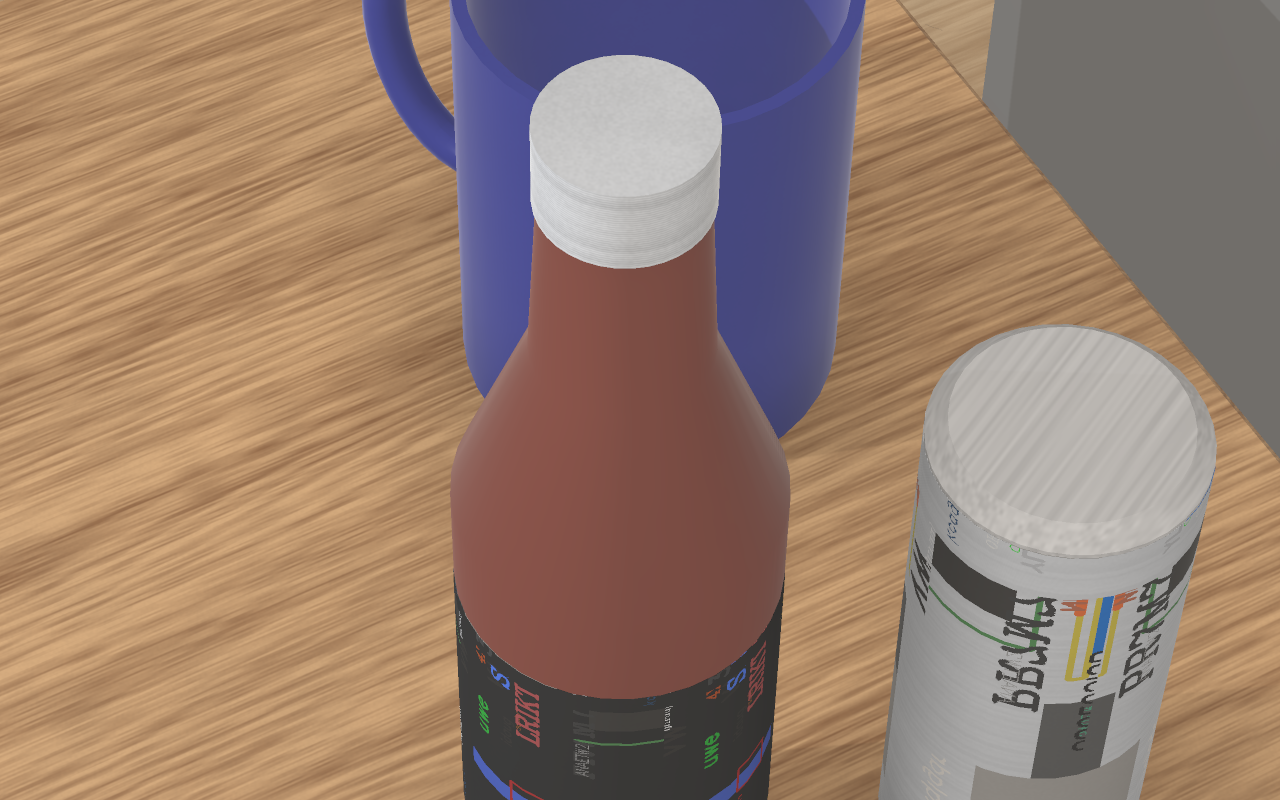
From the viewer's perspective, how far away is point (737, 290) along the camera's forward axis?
758 millimetres

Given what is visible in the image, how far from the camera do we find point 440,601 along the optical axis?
30.78 inches

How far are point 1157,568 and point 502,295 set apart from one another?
190 mm

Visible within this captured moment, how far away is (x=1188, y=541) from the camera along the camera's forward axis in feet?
2.120

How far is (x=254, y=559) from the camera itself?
78.8 centimetres

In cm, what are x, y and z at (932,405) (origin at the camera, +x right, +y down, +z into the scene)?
(5.3, 0.1, 65.0)

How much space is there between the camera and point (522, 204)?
2.448 ft

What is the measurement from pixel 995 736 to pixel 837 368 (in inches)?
6.38

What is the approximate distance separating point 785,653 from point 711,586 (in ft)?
0.542

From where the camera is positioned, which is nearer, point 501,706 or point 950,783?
point 501,706

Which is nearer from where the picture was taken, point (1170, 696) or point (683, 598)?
point (683, 598)

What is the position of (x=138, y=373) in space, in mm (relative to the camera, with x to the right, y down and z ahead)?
(-115, -6, 820)

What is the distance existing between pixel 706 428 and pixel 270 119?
0.984 ft

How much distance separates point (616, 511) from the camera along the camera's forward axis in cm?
59.9

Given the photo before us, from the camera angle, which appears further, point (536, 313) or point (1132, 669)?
point (1132, 669)

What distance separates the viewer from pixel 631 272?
562mm

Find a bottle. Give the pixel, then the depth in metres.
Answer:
(620, 478), 0.595 metres

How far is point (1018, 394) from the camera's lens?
648 millimetres
